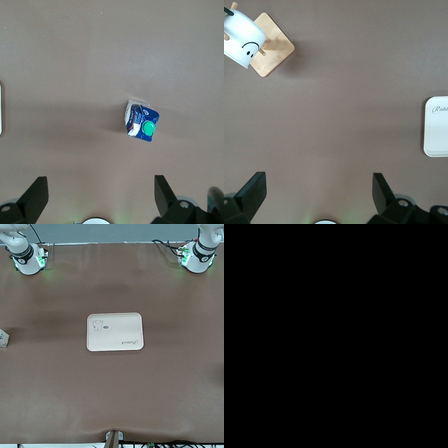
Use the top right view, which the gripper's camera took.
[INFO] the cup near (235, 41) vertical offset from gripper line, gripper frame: up by 19 centimeters
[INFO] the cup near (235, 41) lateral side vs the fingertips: left
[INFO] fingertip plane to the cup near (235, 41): 21 centimeters
